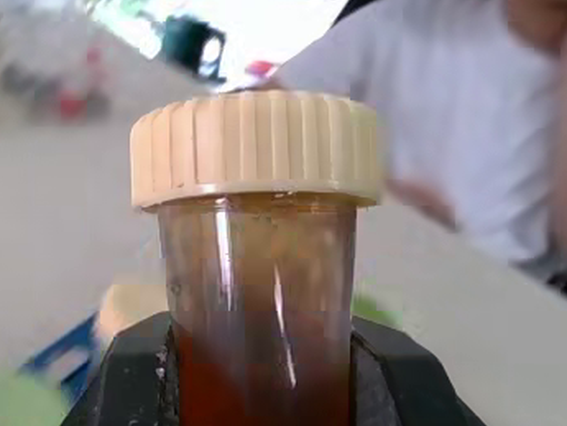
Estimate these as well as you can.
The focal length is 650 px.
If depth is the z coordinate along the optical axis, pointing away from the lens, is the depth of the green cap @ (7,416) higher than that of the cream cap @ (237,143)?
yes
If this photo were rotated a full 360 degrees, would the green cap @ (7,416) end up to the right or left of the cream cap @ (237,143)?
left
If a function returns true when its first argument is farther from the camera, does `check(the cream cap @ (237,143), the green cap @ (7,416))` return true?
no
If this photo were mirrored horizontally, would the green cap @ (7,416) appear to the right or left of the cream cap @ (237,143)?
right
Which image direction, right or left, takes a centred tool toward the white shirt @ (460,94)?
right
